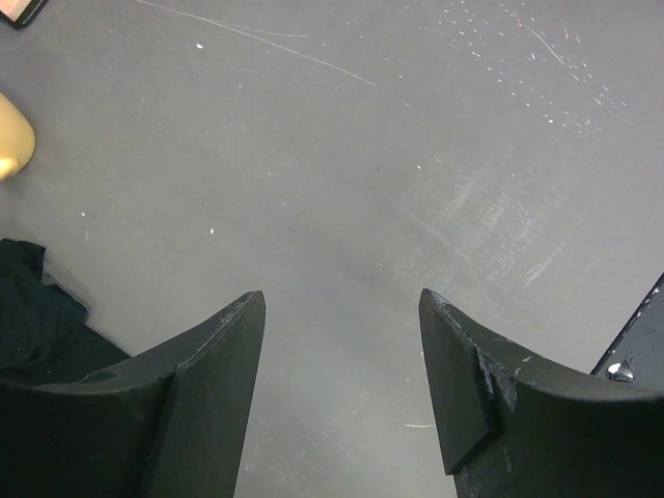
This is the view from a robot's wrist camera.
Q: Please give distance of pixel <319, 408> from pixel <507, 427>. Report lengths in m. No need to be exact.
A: 0.24 metres
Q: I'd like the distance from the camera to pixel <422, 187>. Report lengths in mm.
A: 315 millimetres
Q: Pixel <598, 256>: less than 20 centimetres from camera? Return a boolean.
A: False
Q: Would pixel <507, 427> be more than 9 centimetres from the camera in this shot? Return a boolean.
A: False
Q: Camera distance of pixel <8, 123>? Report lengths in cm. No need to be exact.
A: 30 centimetres
